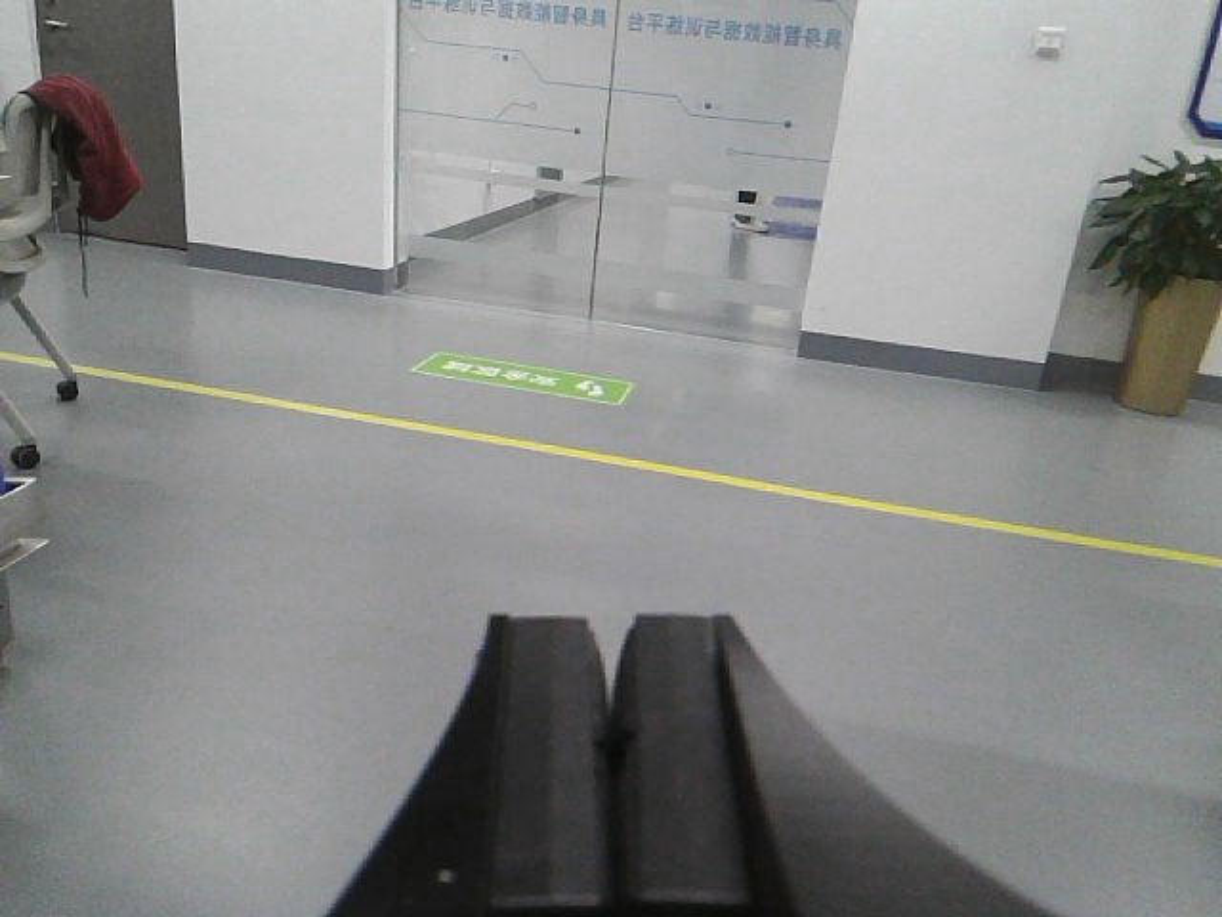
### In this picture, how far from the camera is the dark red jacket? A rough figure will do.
226 cm.

